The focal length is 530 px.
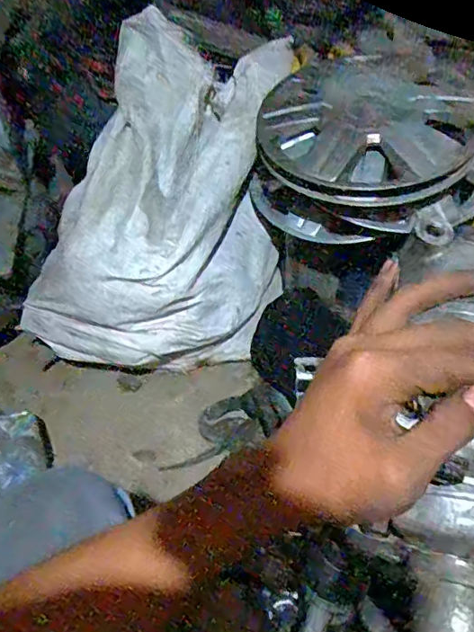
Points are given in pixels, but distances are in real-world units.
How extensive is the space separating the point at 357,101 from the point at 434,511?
688 mm

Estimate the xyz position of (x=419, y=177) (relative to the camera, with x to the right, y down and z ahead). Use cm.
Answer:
(27.2, -20.6, 78.9)

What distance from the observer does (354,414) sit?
241 mm

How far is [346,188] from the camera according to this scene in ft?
2.672

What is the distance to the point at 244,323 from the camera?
984 millimetres

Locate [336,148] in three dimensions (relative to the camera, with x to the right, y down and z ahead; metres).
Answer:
(0.152, -0.255, 0.809)

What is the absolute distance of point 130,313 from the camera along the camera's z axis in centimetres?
83.8

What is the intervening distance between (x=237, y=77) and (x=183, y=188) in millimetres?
236

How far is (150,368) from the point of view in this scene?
91.6cm

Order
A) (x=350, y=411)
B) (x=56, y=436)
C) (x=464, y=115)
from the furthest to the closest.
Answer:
(x=56, y=436) > (x=464, y=115) > (x=350, y=411)

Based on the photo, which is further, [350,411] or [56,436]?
[56,436]

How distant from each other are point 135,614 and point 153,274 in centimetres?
46.5

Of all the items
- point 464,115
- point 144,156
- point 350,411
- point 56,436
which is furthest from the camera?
point 56,436

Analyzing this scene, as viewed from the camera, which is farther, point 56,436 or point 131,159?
point 56,436

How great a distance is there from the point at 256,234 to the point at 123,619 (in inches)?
24.39

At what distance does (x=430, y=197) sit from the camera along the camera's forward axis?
80.4 cm

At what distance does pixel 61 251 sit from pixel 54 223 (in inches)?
5.00

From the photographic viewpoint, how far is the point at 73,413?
96.6cm

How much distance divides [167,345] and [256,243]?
23.7cm

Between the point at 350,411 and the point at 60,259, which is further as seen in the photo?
the point at 60,259

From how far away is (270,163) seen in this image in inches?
33.95

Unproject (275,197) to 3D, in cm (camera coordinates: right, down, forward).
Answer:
(6.6, -20.2, 90.0)

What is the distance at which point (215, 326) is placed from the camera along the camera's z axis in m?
0.927
